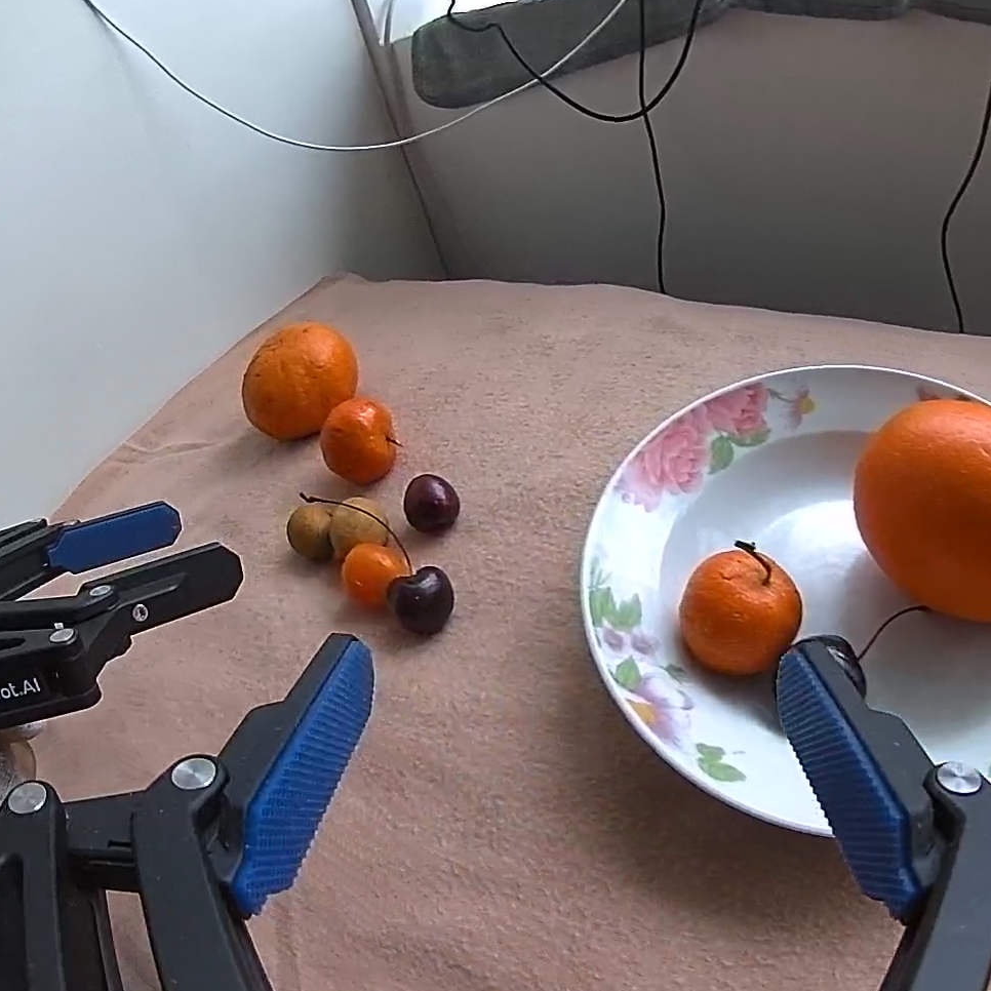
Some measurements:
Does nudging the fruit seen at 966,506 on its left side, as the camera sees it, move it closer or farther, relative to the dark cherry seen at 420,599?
Farther.
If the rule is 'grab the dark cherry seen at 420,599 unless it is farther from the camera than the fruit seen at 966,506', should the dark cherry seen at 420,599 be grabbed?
No.
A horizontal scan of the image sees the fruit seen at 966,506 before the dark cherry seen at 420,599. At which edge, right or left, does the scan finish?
Left.
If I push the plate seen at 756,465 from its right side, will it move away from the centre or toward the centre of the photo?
Toward the centre.
